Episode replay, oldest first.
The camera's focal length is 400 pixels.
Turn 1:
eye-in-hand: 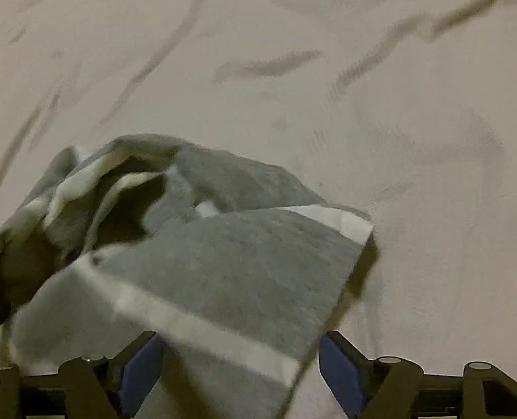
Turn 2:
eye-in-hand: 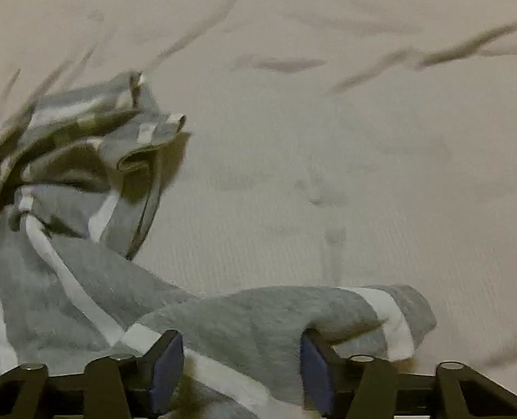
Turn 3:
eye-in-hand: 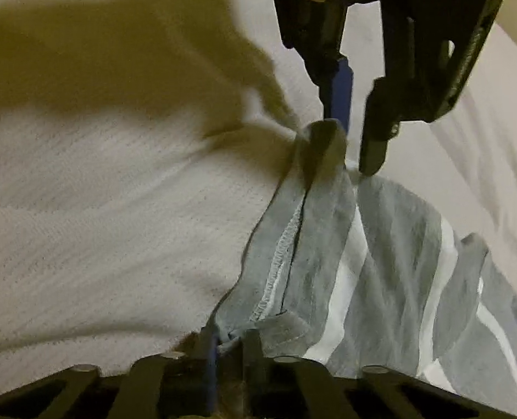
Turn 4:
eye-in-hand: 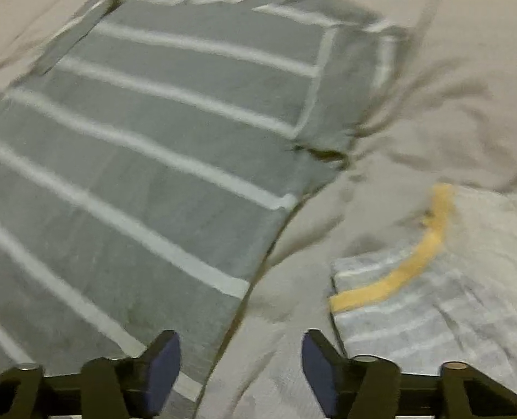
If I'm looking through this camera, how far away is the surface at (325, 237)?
Estimated at 30.4 cm.
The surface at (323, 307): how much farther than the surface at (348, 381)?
My estimate is 19.9 cm.
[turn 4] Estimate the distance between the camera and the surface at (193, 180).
About 35.5 cm.
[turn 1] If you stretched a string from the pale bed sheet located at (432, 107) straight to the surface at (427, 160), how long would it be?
roughly 4.2 cm
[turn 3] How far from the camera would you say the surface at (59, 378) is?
7.5 cm or so.
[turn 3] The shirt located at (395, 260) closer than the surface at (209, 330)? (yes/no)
no
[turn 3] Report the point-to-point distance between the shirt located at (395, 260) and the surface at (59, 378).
I get 18.4 cm.
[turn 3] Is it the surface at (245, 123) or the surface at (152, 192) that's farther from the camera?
The surface at (245, 123) is the farther one.
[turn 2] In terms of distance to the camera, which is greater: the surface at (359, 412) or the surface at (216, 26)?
My answer is the surface at (216, 26).
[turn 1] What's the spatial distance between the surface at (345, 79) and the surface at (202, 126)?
They're about 10.6 cm apart.
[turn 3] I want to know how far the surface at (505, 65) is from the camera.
Looks like 55.2 cm.
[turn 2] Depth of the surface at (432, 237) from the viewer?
Somewhere near 23.1 cm.
